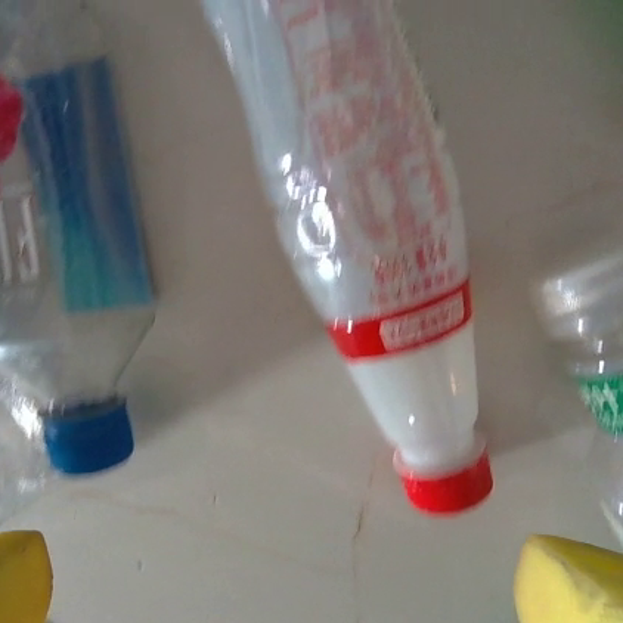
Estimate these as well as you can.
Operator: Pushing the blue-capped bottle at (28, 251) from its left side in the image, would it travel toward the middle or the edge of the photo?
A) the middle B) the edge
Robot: A) the middle
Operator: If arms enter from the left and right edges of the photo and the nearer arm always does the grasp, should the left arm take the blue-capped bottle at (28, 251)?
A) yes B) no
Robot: A) yes
